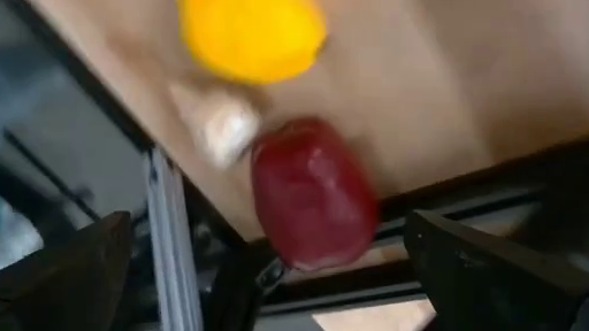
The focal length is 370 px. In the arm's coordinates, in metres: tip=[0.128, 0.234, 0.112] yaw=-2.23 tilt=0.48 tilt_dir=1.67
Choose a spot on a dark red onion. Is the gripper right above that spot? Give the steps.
Dark red onion: at (314, 195)
Where the gripper would land: (344, 59)
Gap right in the image ~ 0.001 m
Gap up in the image ~ -0.061 m
Image right, in the arm's axes = (cos(yaw), sin(yaw)) = (cos(-2.23), sin(-2.23)) = (-0.612, -0.790)
Image up, in the arm's axes = (-sin(yaw), cos(yaw)) = (0.790, -0.612)
Move = gap right * image right + gap up * image up = 0.001 * (-0.612, -0.790) + (-0.061) * (0.790, -0.612) = (-0.049, 0.037) m
Target = tip + move = (0.128, 0.234) + (-0.049, 0.037) = (0.079, 0.271) m
Distance to move = sqrt((-0.049)**2 + 0.037**2) = 0.061 m
Lined up (within 0.02 m)? 0.061 >= 0.02, so no
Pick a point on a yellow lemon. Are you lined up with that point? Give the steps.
Yellow lemon: at (253, 22)
Where the gripper would land: (344, 59)
Gap right in the image ~ -0.036 m
Gap up in the image ~ 0.029 m
Image right, in the arm's axes = (cos(yaw), sin(yaw)) = (cos(-2.23), sin(-2.23)) = (-0.612, -0.790)
Image up, in the arm's axes = (-sin(yaw), cos(yaw)) = (0.790, -0.612)
Move = gap right * image right + gap up * image up = -0.036 * (-0.612, -0.790) + 0.029 * (0.790, -0.612) = (0.045, 0.011) m
Target = tip + move = (0.128, 0.234) + (0.045, 0.011) = (0.173, 0.245) m
Distance to move = sqrt(0.045**2 + 0.011**2) = 0.046 m
Lined up (within 0.02 m)? 0.046 >= 0.02, so no
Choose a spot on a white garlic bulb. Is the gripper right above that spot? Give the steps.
White garlic bulb: at (224, 126)
Where the gripper would land: (344, 59)
Gap right in the image ~ -0.054 m
Gap up in the image ~ -0.033 m
Image right, in the arm's axes = (cos(yaw), sin(yaw)) = (cos(-2.23), sin(-2.23)) = (-0.612, -0.790)
Image up, in the arm's axes = (-sin(yaw), cos(yaw)) = (0.790, -0.612)
Move = gap right * image right + gap up * image up = -0.054 * (-0.612, -0.790) + (-0.033) * (0.790, -0.612) = (0.007, 0.063) m
Target = tip + move = (0.128, 0.234) + (0.007, 0.063) = (0.135, 0.297) m
Distance to move = sqrt(0.007**2 + 0.063**2) = 0.063 m
Lined up (within 0.02 m)? 0.063 >= 0.02, so no
